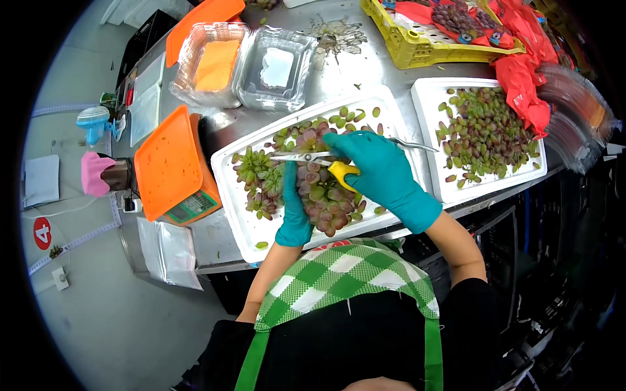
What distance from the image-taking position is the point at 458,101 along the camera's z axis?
0.38m

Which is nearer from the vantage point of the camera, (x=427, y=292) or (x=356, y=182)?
(x=427, y=292)

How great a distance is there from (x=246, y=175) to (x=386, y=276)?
1.172 ft

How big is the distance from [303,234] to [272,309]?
0.477 feet

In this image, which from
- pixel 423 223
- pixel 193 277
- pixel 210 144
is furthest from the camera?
pixel 193 277

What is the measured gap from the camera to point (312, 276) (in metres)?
0.21

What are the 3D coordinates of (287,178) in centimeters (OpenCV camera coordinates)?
(-5.4, -3.1, 27.3)

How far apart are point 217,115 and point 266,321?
555mm

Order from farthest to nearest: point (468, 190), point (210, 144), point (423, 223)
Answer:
point (210, 144)
point (468, 190)
point (423, 223)

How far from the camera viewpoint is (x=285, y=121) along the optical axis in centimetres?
41.6

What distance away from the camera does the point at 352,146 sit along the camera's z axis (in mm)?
218

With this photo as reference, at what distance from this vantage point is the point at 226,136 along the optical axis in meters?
0.49

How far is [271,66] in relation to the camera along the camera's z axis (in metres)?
0.35

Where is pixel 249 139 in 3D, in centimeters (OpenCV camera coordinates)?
(-18.2, -14.5, 43.4)

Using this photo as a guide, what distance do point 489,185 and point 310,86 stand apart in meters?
0.55

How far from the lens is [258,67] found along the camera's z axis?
0.34 metres

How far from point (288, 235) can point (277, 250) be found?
0.121 feet

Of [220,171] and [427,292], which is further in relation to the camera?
[220,171]

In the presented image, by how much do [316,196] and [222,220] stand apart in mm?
386

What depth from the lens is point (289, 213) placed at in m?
0.30

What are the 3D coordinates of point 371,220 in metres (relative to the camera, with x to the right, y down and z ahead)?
(0.100, 0.043, 0.433)

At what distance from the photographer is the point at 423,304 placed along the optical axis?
16.9cm

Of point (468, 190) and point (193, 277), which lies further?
point (193, 277)
